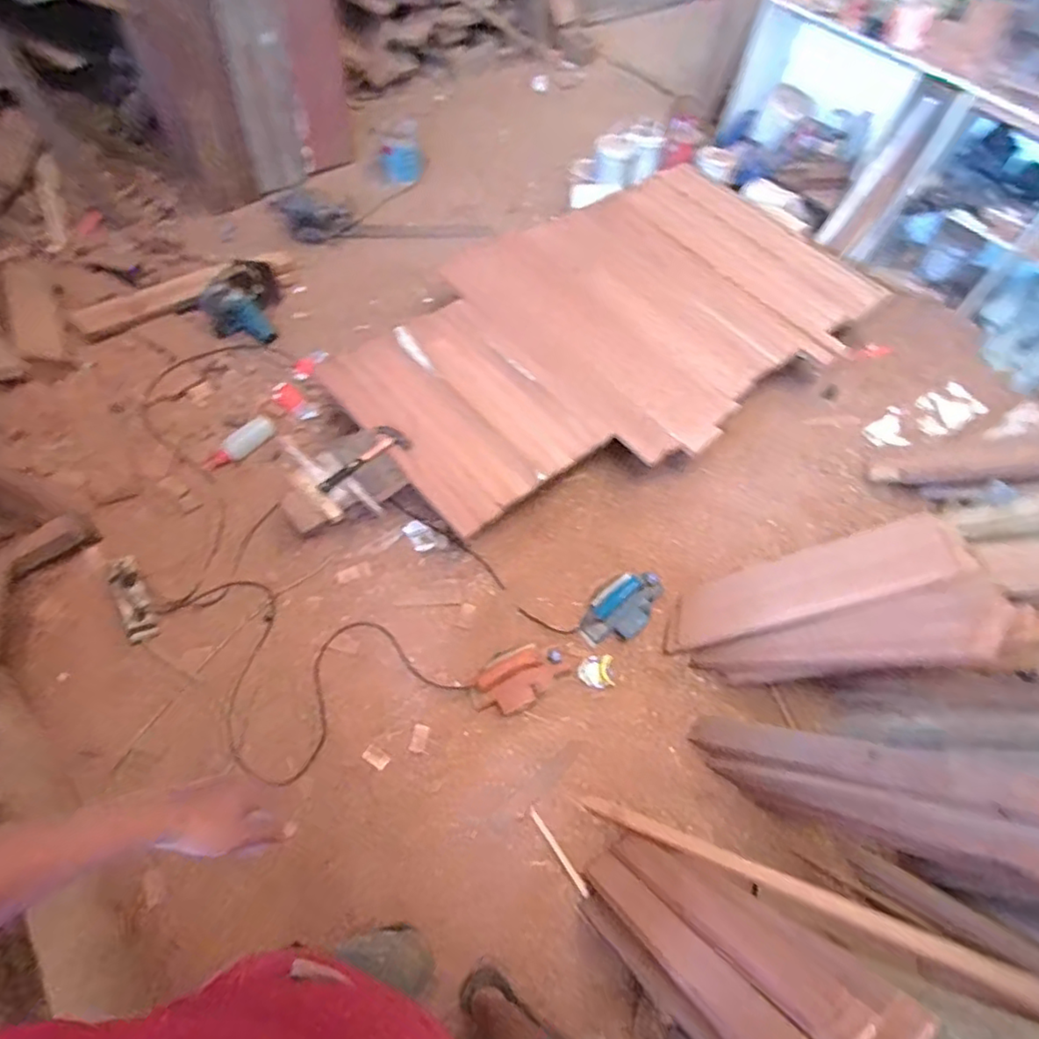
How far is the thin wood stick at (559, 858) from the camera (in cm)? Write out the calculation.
Endpoints: (529, 810), (588, 897)
Real span ≈ 22.9 cm
Span in pixels = √((588 - 529)² + (897 - 810)²) = 105 px
Focal length ≈ 610 px
Depth = focal length × real span / span in pixels = 610 × 22.9 / 105 = 133.0 cm
